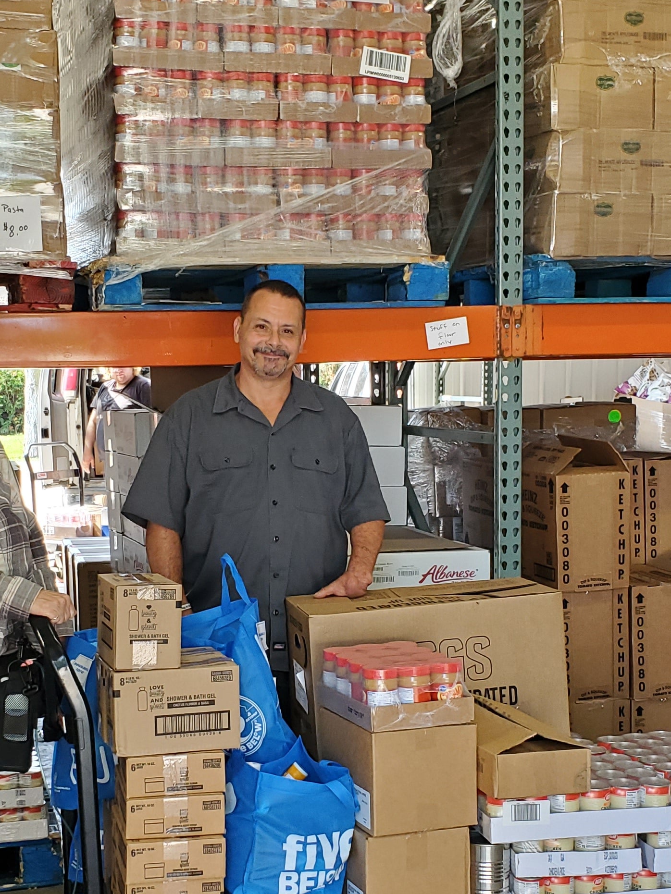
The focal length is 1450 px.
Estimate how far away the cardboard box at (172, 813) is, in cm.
369.7
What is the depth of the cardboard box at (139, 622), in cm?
364.3
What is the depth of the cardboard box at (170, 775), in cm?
368.8
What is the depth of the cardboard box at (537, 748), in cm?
388.7
